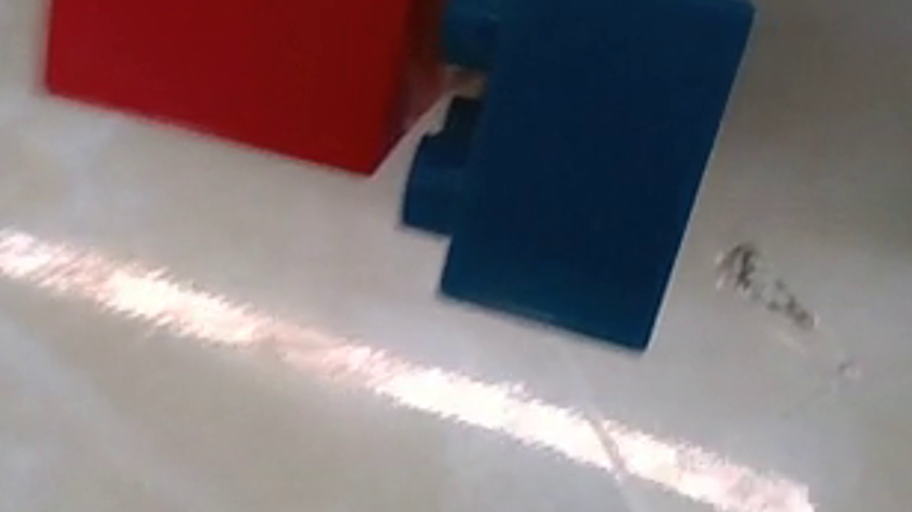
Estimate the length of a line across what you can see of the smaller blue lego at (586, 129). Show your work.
True span ≈ 2.0 cm
Edge pixels: (471, 96), (707, 164)
Span in pixels = √((707 − 471)² + (164 − 96)²) = 246 px
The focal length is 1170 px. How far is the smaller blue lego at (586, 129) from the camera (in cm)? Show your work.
Depth = focal length × true span / span in pixels = 1170 × 2.0 / 246 = 9.5 cm
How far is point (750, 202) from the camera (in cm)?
12.7
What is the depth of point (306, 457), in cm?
14.8
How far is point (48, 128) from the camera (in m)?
0.140
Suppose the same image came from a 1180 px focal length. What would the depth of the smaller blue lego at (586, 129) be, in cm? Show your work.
Depth = focal length × true span / span in pixels = 1180 × 2.0 / 246 = 9.6 cm
